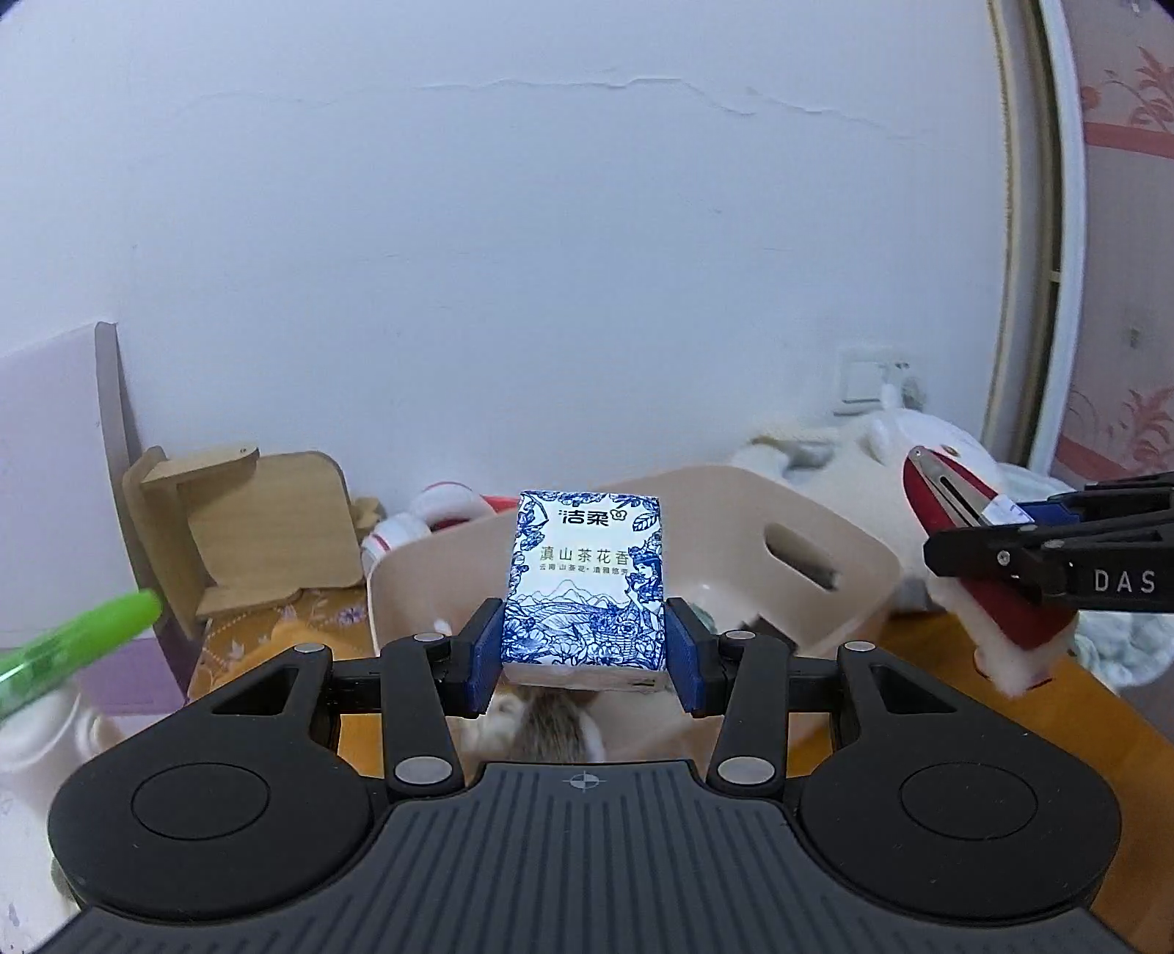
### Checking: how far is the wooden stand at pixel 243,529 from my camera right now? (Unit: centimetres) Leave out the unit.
43.0

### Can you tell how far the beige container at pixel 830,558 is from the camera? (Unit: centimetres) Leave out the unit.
36.1

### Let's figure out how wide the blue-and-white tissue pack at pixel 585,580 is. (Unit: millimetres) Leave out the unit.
43

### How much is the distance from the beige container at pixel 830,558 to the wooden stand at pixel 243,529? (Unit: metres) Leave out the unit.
0.494

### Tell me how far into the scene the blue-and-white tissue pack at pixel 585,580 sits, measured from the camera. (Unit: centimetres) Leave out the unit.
15.0

